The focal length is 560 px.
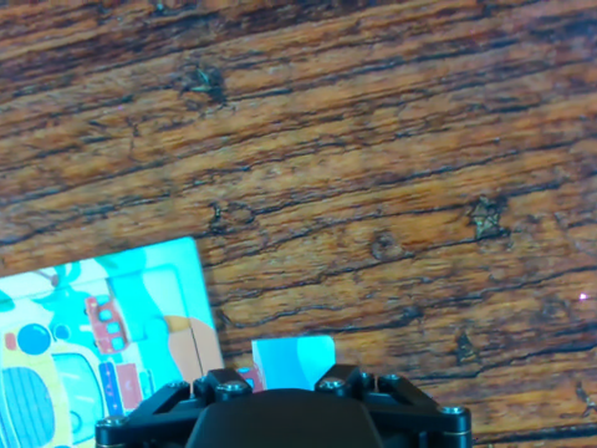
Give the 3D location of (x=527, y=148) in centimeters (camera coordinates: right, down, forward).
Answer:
(13.1, -4.3, 32.5)

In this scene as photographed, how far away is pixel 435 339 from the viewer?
33.4 cm

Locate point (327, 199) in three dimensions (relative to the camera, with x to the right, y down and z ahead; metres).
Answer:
(0.017, -0.014, 0.326)

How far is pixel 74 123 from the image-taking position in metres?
0.32

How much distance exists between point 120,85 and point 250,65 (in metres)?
0.07

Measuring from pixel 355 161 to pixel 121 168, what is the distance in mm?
135

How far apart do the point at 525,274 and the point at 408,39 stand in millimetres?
151

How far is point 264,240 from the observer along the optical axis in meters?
0.33

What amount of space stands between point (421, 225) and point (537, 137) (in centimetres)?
8.2

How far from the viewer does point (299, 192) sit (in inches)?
12.84

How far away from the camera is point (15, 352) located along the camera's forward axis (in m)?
0.33

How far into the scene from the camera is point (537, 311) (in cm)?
33.3

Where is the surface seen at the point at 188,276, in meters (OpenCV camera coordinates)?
(-0.064, 0.031, 0.327)

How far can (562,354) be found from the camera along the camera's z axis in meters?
0.34

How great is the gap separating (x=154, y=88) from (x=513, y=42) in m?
0.20

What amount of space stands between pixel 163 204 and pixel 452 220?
0.17 metres

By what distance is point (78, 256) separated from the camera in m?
0.33

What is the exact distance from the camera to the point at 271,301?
0.33 m
